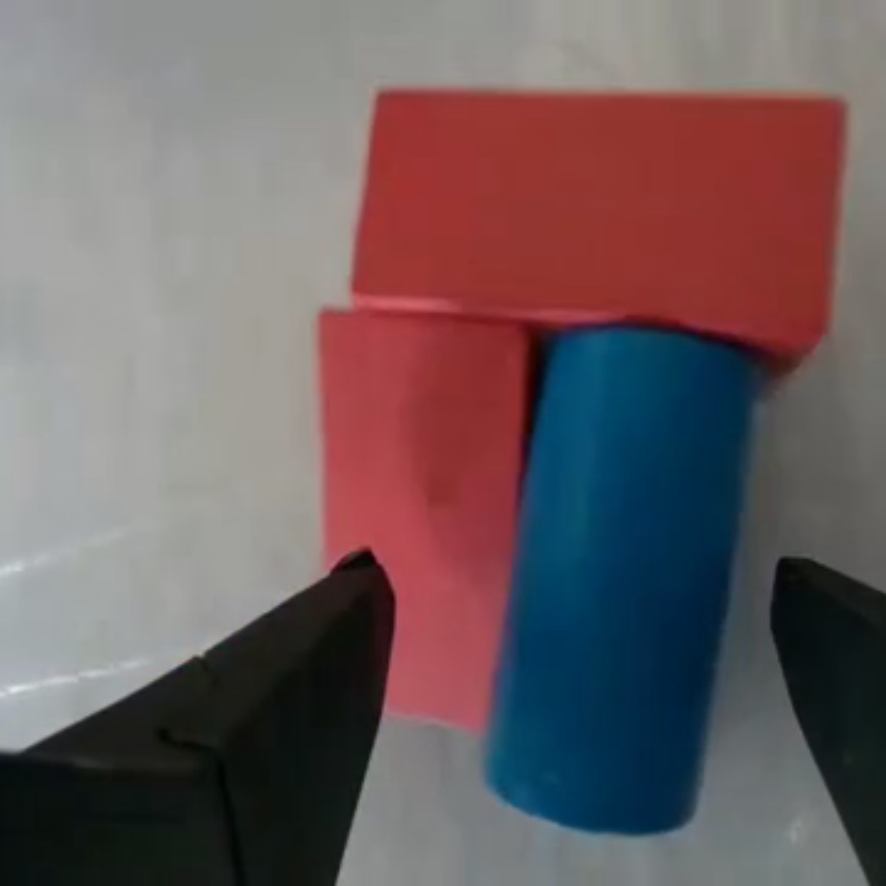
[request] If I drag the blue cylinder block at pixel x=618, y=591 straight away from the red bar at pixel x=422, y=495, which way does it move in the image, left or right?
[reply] right
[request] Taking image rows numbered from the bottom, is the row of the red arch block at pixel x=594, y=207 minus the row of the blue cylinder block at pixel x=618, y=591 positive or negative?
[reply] positive
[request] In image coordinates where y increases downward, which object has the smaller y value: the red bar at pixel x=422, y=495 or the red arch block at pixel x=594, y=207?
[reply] the red arch block
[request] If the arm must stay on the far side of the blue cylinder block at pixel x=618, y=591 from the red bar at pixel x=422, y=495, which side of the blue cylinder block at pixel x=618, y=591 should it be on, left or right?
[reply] right
